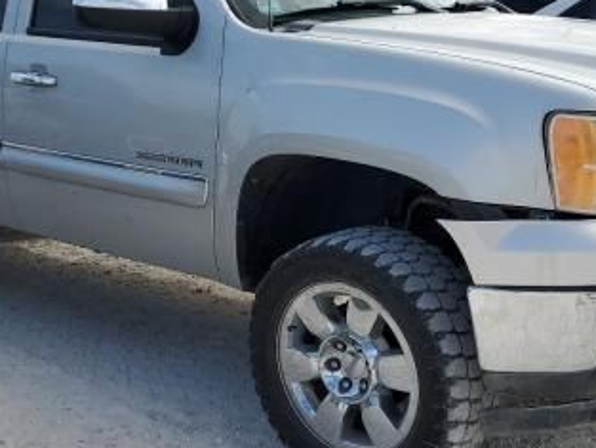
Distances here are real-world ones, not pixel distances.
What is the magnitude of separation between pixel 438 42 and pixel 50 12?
5.87 ft

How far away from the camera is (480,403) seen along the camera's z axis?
3016mm

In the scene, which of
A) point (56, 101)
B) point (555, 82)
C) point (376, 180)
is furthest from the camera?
point (56, 101)

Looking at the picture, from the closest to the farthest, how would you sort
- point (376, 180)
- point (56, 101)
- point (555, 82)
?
point (555, 82), point (376, 180), point (56, 101)

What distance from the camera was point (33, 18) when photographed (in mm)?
4293

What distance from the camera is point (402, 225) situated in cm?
350

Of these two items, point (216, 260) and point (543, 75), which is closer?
point (543, 75)

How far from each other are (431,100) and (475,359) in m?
0.75

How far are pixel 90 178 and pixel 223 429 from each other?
42.3 inches

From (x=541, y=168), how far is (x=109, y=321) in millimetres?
2741

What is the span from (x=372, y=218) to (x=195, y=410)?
102 cm

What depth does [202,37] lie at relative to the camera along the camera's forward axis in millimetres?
3595

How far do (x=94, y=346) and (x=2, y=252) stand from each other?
1.87 meters

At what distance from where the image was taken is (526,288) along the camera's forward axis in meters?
2.82

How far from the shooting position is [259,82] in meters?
3.40

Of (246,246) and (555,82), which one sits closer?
(555,82)

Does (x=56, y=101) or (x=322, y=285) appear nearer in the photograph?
(x=322, y=285)

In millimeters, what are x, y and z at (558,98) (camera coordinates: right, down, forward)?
(699, -337, 2797)

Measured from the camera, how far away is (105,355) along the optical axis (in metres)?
4.51

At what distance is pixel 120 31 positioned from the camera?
358cm

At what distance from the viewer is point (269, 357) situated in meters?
3.38

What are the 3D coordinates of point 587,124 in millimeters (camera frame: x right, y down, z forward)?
(768, -263, 2773)

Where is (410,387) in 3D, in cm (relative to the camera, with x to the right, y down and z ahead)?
(33, 48, 309)
